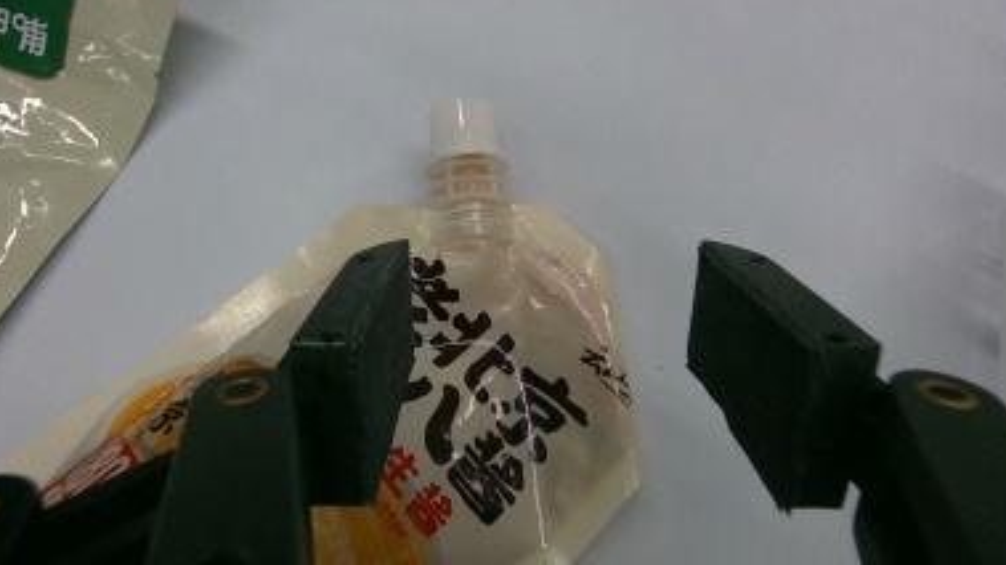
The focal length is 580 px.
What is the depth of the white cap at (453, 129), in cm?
17.1
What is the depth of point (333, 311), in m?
0.076
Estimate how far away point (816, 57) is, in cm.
21.0
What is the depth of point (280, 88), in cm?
17.1
